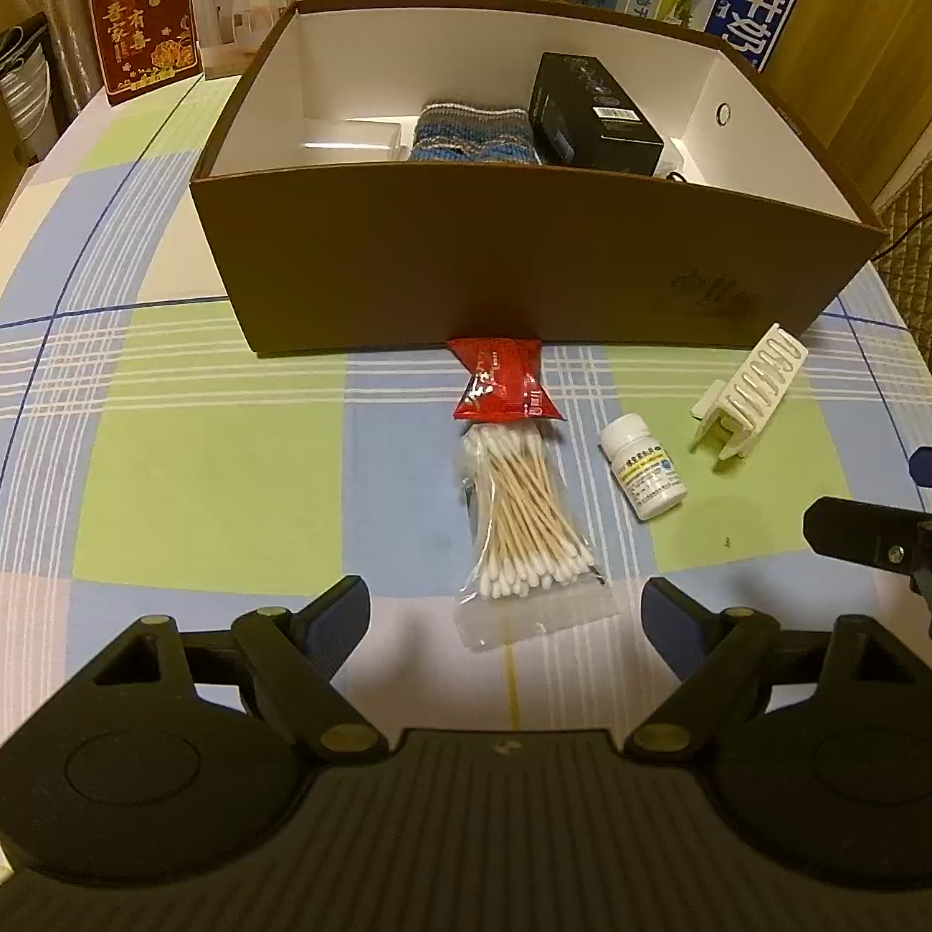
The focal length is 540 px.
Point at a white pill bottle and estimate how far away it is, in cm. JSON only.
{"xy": [642, 467], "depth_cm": 24.4}
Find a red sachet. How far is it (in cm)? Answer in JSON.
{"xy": [502, 379], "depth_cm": 24.8}
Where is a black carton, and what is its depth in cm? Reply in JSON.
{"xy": [592, 119], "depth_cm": 27.3}
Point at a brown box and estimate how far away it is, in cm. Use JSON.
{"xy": [520, 264], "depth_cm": 23.1}
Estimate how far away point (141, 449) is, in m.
0.231
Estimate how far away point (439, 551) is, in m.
0.236
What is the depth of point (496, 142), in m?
0.327
